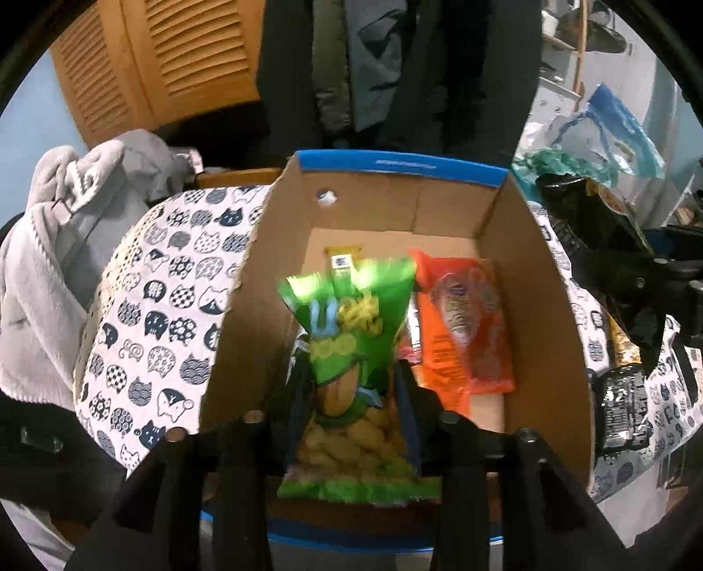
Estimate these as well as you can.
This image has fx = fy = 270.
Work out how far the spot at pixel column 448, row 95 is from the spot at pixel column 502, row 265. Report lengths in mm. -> 431 millimetres
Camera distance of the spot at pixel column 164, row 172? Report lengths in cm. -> 47.8 centimetres
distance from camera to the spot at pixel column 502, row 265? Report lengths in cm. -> 24.9 centimetres
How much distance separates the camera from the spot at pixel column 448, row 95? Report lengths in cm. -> 42.2 centimetres
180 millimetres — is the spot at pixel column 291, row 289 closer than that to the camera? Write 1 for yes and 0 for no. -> 1
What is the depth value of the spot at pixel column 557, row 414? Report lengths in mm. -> 136 millimetres
